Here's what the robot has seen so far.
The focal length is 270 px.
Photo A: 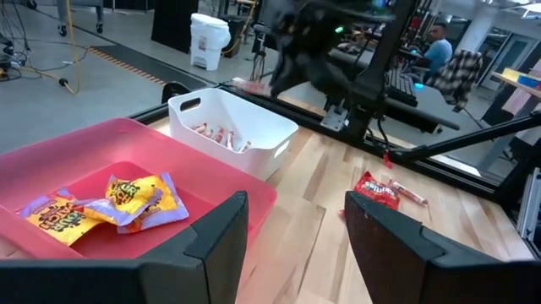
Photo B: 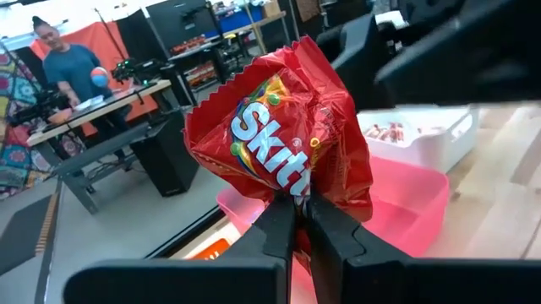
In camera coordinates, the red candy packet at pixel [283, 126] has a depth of 10 cm.
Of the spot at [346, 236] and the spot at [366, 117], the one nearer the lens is the spot at [346, 236].
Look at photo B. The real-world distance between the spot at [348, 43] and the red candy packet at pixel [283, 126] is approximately 10 cm.
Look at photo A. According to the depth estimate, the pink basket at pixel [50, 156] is 31 cm from the camera.
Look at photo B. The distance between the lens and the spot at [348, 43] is 17 cm.
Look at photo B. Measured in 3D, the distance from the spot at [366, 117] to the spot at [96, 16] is 417 cm.
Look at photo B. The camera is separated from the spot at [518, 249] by 27 cm.
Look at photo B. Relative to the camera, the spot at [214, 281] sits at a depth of 4 cm.
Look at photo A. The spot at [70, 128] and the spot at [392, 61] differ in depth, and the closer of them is the spot at [392, 61].
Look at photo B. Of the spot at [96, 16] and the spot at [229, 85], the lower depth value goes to the spot at [229, 85].
